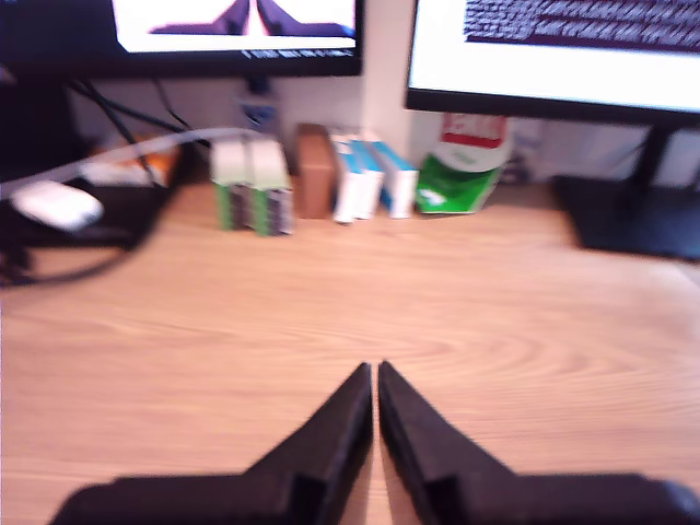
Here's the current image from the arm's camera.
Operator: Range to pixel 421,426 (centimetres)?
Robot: I'd say 9.4 centimetres.
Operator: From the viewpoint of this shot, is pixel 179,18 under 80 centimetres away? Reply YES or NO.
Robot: YES
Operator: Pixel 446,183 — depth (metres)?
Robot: Maybe 0.545 metres.
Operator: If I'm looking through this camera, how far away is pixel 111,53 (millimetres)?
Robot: Somewhere near 431 millimetres.
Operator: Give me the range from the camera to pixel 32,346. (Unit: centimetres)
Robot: I'd say 31.2 centimetres.
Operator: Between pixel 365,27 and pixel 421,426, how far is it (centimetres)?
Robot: I get 51.3 centimetres.
